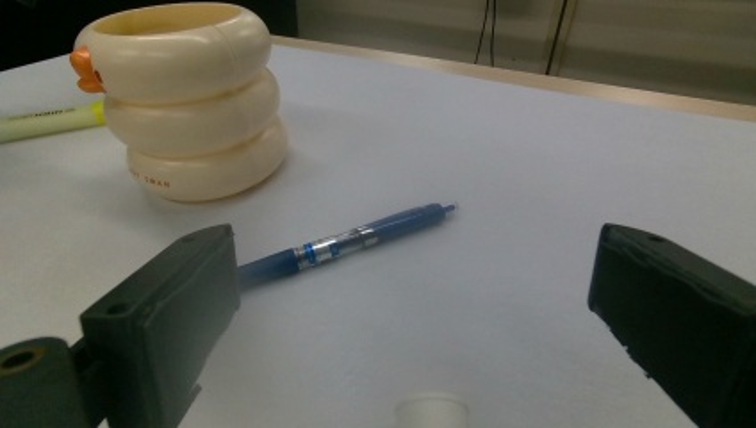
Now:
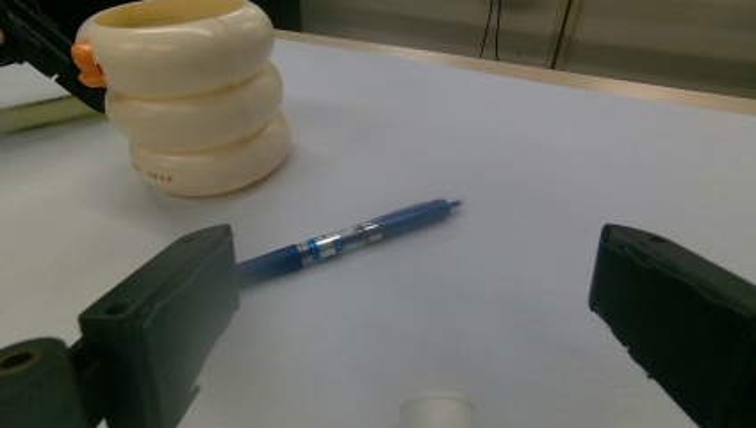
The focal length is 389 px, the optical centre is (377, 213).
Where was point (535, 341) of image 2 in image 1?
[529, 343]
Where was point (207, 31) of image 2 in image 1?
[205, 38]
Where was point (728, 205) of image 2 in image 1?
[718, 208]
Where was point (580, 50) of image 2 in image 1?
[574, 56]
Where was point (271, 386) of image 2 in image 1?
[268, 389]
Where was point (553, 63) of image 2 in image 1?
[548, 68]
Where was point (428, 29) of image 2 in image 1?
[424, 35]
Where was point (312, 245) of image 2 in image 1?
[309, 249]
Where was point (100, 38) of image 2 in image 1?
[98, 45]
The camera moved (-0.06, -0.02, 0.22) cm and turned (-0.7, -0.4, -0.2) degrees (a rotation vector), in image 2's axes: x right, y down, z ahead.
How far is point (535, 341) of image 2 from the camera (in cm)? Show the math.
In image 1: (529, 343)
Lens distortion: small
Corrected for the turn = (529, 343) rotated by (0.7, 0.4, 0.2) degrees = (531, 339)
Parallax in x = 531 - 535 = -4 px, too small to triangulate
Depth by eye ≈ 16.0 cm
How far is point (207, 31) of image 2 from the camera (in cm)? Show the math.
In image 1: (205, 38)
Lens distortion: small
Corrected for the turn = (205, 38) rotated by (0.7, 0.4, 0.2) degrees = (208, 32)
Parallax in x = 208 - 207 = 1 px, too small to triangulate
Depth by eye ≈ 18.9 cm
